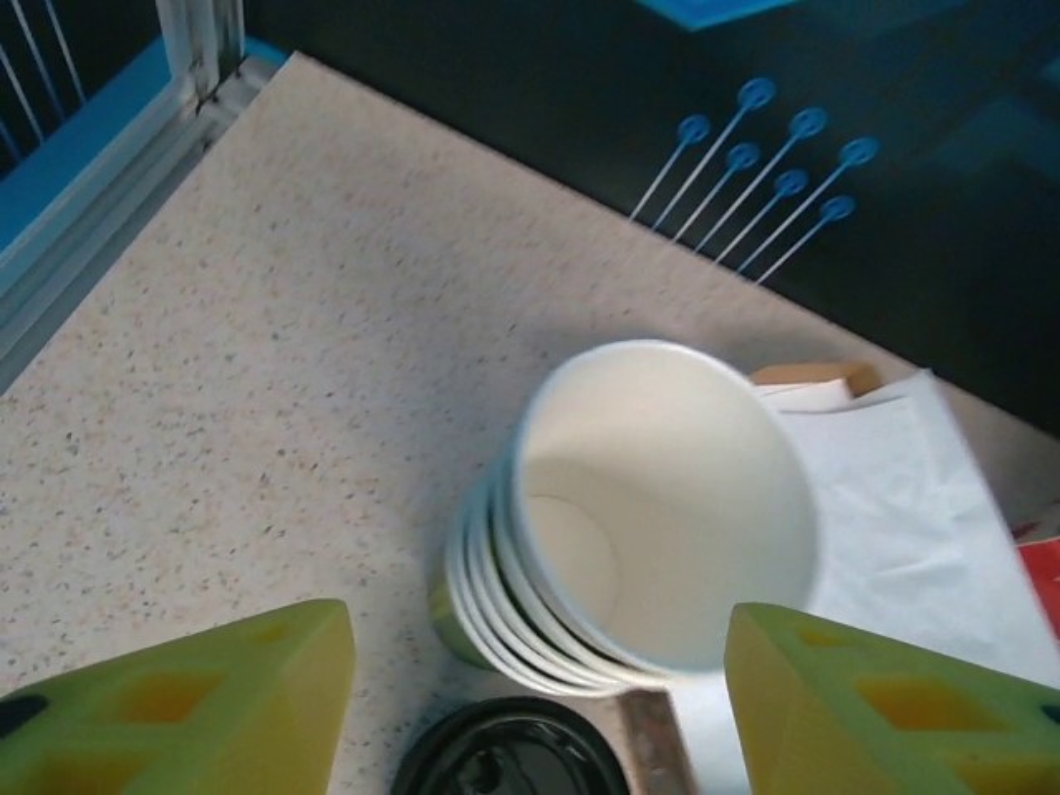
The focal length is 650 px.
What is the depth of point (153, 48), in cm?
41.5
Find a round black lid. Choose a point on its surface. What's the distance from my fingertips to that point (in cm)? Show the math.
Where the fingertips would meet: pixel (538, 633), depth ≈ 9.3 cm
Round black lid: pixel (502, 746), depth ≈ 25.5 cm
Ahead = object depth - fingertip depth = 25.5 - 9.3 = 16.2 cm
Right of the fingertips ≈ -1.2 cm
Down from the fingertips ≈ 10.5 cm
Total distance = sqrt(ahead^2 + right^2 + down^2) = sqrt(16.2^2 + (-1.2)^2 + 10.5^2) = 19.3 cm
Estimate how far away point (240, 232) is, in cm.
36.8
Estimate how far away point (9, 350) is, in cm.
31.2
